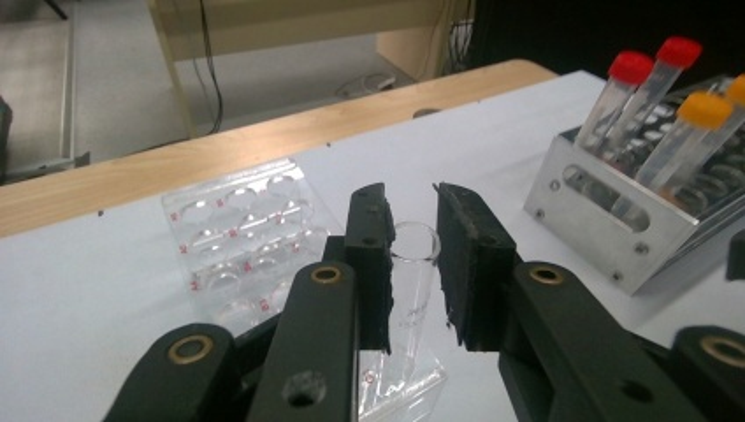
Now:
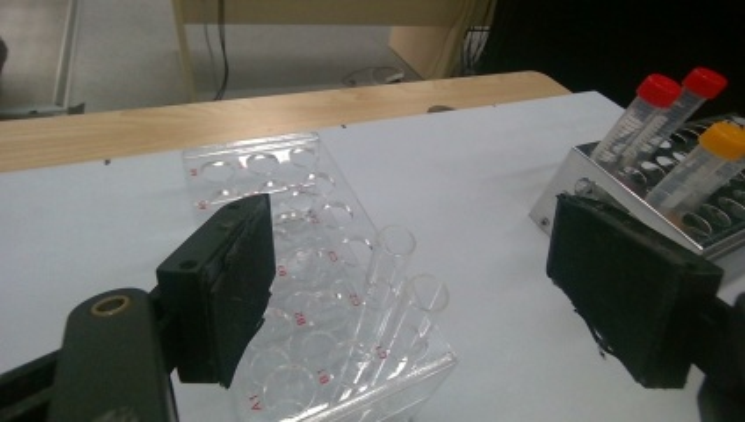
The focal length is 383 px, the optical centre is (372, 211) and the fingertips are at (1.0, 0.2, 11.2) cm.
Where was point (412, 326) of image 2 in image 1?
[398, 344]
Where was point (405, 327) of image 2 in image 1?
[392, 347]
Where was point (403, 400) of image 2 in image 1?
[401, 418]
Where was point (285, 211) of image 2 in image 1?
[267, 243]
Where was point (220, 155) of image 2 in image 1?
[198, 196]
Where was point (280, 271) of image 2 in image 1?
[262, 306]
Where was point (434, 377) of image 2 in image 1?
[426, 394]
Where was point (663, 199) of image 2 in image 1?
[653, 176]
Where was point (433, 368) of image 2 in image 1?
[421, 386]
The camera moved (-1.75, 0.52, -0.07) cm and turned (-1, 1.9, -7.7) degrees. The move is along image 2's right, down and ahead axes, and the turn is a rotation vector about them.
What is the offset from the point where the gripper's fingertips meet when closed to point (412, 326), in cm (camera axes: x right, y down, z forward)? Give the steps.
Same point in image 1: (398, 344)
Lens distortion: small
Corrected for the turn = (398, 344) rotated by (1, -1.9, 7.7) degrees = (368, 338)
Shift in x = 368 - 412 = -44 px
Pixels from centre = 368 - 372 = -4 px
Depth = (focal length * move right - pixels from centre * move ahead) / shift = (383 * (-1.75) - (-4) * (-0.07)) / (-44) = (-670.25 - 0.28) / (-44) = -670.53 / (-44) = 15.2 cm
Right of the camera = (x - centre x) * depth / focal length = (412 - 372) * 15.2 / 383 = 1.6 cm
Down from the camera = (y - centre y) * depth / focal length = (326 - 211) * 15.2 / 383 = 4.6 cm
From the fingertips = (right, down, depth) - fingertips = (1.6, 4.6, 15.2) - (1.0, 0.2, 11.2) = (0.6, 4.4, 4.0) cm
Would the fingertips close on that exact spot? no
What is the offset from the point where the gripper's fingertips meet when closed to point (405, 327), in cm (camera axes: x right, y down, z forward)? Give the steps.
Same point in image 1: (392, 347)
Lens distortion: small
Corrected for the turn = (392, 347) rotated by (1, -1.9, 7.7) degrees = (361, 340)
Shift in x = 361 - 405 = -44 px
Pixels from centre = 361 - 372 = -11 px
Depth = (focal length * move right - pixels from centre * move ahead) / shift = (383 * (-1.75) - (-11) * (-0.07)) / (-44) = (-670.25 - 0.77) / (-44) = -671.02 / (-44) = 15.3 cm
Right of the camera = (x - centre x) * depth / focal length = (405 - 372) * 15.3 / 383 = 1.3 cm
Down from the camera = (y - centre y) * depth / focal length = (327 - 211) * 15.3 / 383 = 4.6 cm
From the fingertips = (right, down, depth) - fingertips = (1.3, 4.6, 15.3) - (1.0, 0.2, 11.2) = (0.3, 4.4, 4.1) cm
Would the fingertips close on that exact spot? no
